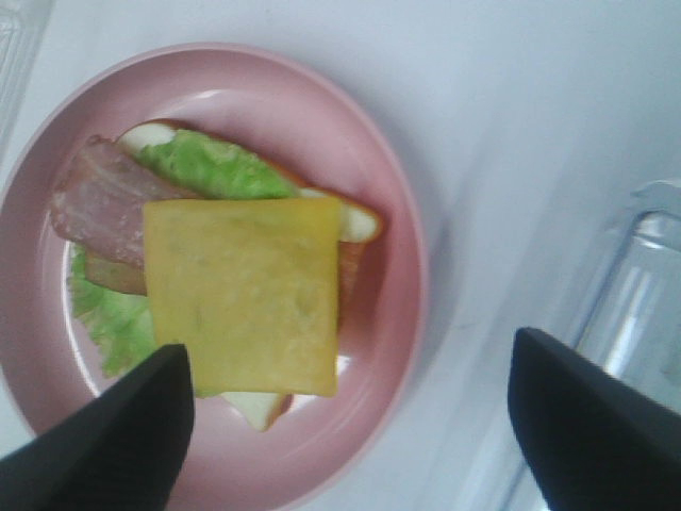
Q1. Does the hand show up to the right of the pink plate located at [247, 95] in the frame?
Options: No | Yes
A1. Yes

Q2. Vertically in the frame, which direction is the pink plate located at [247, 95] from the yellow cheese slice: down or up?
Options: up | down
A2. up

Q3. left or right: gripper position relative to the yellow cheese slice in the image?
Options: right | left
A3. right

